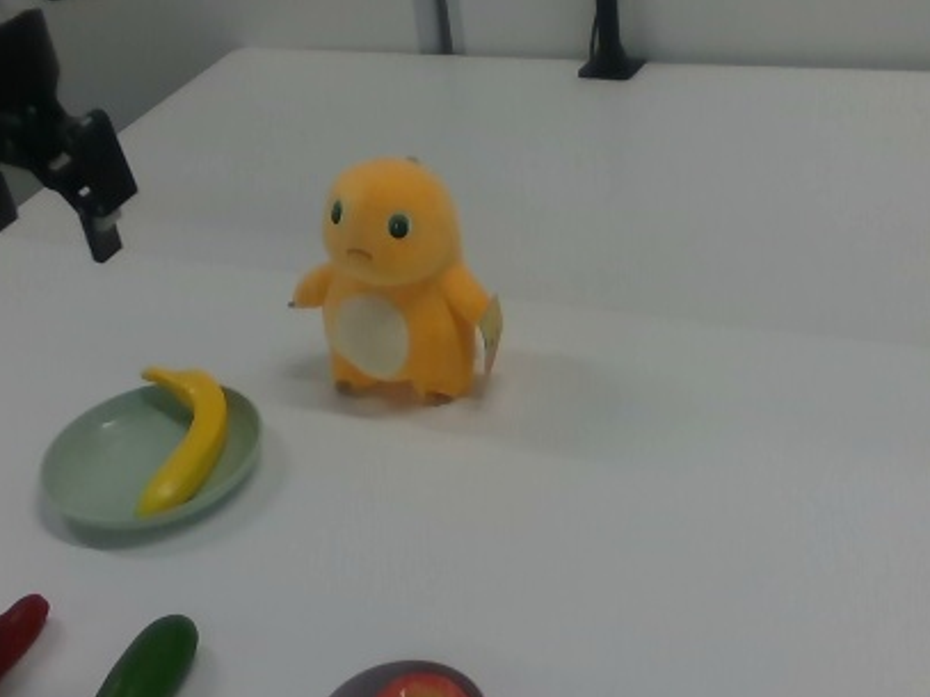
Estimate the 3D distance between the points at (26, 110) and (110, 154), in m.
0.055
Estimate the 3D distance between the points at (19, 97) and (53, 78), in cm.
2.7
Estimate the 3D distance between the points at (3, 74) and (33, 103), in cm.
2.7
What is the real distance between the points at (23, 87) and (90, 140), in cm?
4.7
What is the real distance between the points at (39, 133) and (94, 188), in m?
0.045
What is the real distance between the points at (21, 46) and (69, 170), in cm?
8.4
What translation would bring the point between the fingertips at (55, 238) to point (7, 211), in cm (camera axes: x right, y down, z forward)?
-3.6, -2.0, 1.7
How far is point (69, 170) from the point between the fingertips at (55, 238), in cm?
7.6
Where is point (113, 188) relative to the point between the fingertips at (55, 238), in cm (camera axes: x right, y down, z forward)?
5.2, -2.5, -6.5
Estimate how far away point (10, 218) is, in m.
0.931
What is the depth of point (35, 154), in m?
0.839
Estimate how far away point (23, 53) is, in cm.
79.8
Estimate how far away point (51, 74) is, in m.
0.821
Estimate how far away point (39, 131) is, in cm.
82.5
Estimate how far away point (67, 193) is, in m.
0.849
